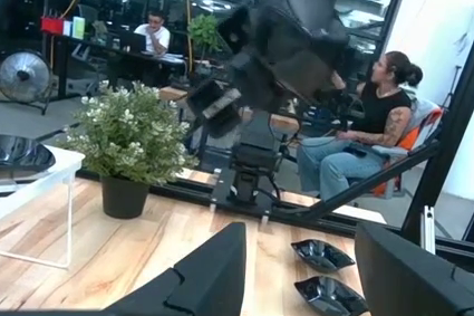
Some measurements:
Input: the glossy black mini plate at column 320, row 254 how wide
Output: 5.1 cm.
Input: wondering how long the glossy black mini plate at column 320, row 254 is
Output: 9.3 cm.
Input: Distance, the green potted plant at column 127, row 135 to the leaf-shaped black plate at column 328, row 295?
Output: 37.1 cm.
